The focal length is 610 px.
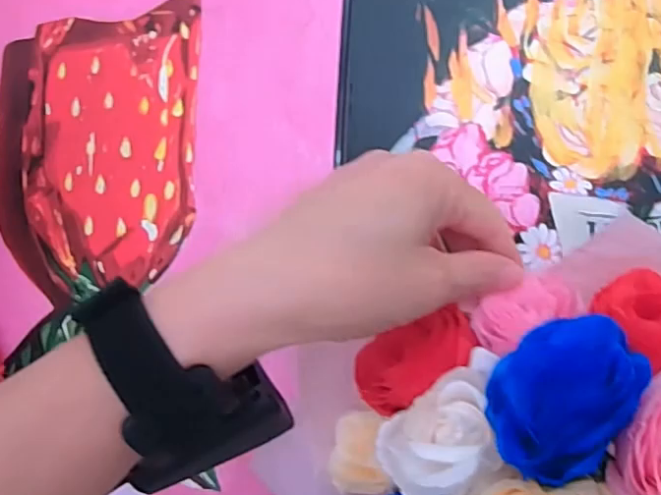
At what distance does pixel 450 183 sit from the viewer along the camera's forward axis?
20.9cm

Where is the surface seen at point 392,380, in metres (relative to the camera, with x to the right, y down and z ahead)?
(0.024, 0.051, 0.228)

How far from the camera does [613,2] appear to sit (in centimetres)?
39.6

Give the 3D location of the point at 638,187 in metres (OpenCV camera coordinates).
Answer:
(0.231, -0.042, 0.412)

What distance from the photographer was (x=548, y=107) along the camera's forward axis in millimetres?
420

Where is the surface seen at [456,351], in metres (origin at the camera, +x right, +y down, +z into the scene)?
(0.048, 0.040, 0.227)

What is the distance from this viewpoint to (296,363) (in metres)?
0.255

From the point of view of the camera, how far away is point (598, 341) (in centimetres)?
19.0

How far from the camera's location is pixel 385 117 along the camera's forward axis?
0.455 meters

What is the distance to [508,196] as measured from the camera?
0.439 meters

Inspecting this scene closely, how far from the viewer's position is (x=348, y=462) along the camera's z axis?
0.249 m

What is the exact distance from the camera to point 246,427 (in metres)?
0.217

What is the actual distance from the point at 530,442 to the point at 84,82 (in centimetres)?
47.9
